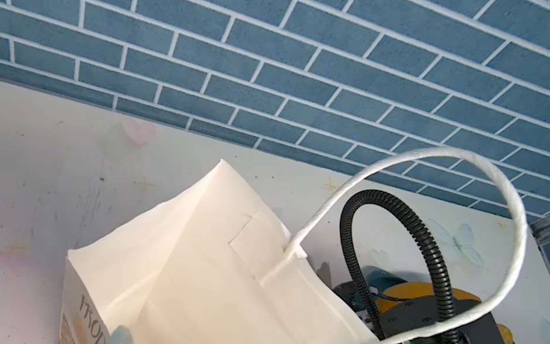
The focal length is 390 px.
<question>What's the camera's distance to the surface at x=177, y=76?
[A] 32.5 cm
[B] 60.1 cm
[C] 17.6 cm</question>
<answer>B</answer>
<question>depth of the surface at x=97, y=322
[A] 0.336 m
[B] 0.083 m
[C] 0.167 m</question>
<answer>C</answer>
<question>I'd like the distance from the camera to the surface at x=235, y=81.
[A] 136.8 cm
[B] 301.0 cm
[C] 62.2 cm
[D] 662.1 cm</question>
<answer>C</answer>
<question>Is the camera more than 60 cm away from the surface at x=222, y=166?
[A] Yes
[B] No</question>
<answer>B</answer>
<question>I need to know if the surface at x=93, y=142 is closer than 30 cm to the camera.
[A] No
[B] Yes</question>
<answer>A</answer>
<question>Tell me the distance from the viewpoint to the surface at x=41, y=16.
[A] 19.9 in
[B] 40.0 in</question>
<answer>A</answer>
